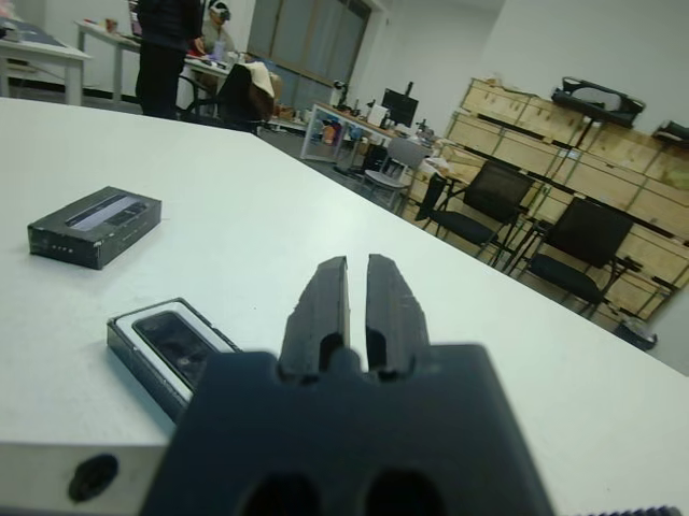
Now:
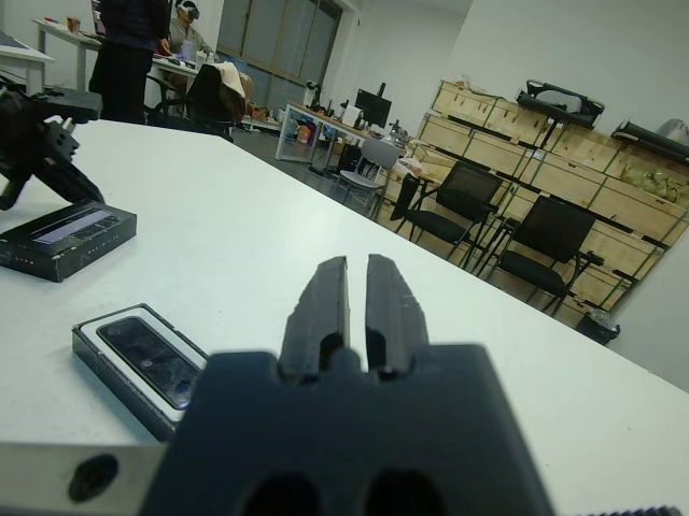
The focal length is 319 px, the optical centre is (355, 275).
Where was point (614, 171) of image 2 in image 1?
[654, 172]
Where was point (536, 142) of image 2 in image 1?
[571, 141]
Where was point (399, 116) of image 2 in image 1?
[426, 115]
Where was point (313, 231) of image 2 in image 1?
[345, 228]
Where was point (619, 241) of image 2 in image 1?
[659, 246]
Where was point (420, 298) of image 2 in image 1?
[458, 300]
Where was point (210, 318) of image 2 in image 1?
[245, 315]
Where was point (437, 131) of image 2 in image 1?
[466, 130]
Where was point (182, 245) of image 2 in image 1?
[216, 239]
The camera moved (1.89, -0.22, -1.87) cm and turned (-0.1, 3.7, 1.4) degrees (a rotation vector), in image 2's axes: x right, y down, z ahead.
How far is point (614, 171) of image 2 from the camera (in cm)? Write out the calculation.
In image 1: (654, 172)
Lens distortion: small
Corrected for the turn = (654, 172) rotated by (0.1, -3.7, -1.4) degrees = (615, 170)
Parallax in x = 615 - 614 = 1 px, too small to triangulate
Estimated depth ≈ 246.6 cm
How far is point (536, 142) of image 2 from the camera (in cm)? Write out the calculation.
In image 1: (571, 141)
Lens distortion: small
Corrected for the turn = (571, 141) rotated by (0.1, -3.7, -1.4) degrees = (539, 141)
Parallax in x = 539 - 536 = 3 px, too small to triangulate
Estimated depth ≈ 277.0 cm
